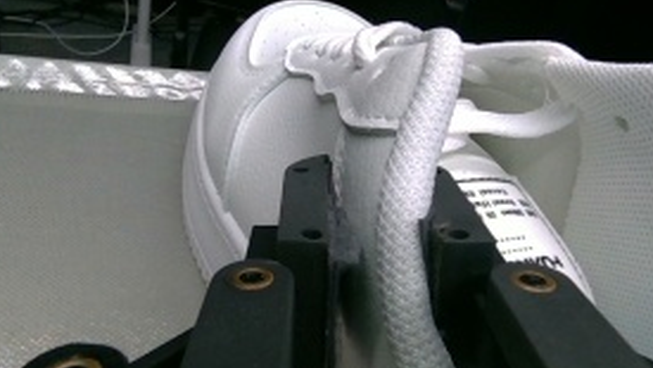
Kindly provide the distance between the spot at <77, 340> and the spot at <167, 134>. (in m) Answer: 0.101m
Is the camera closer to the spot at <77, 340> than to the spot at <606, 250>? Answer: No
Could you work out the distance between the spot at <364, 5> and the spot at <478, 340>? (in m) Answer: 0.803m
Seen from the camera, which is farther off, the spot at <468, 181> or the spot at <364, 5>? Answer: The spot at <364, 5>
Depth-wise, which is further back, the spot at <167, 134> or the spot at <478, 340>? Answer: The spot at <167, 134>
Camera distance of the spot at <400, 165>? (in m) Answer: 0.088m
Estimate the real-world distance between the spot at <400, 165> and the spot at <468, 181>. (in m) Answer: 0.041m
